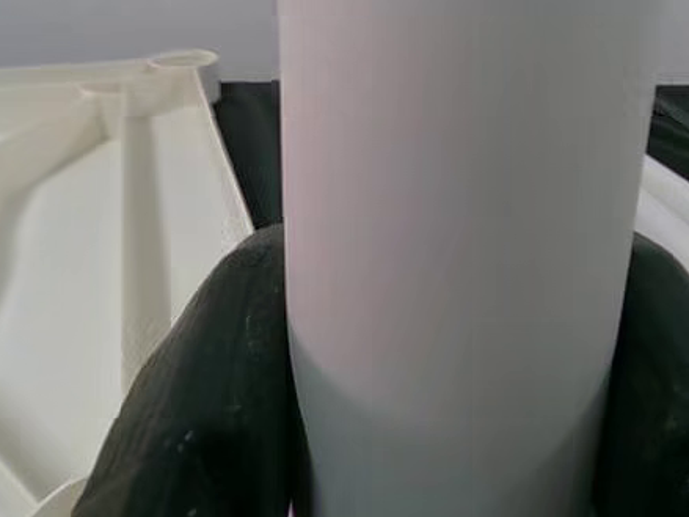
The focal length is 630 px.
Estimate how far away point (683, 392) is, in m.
0.057
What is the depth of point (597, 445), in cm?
6.6
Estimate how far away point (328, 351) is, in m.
0.061
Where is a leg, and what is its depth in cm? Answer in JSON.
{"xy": [473, 51], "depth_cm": 5.3}
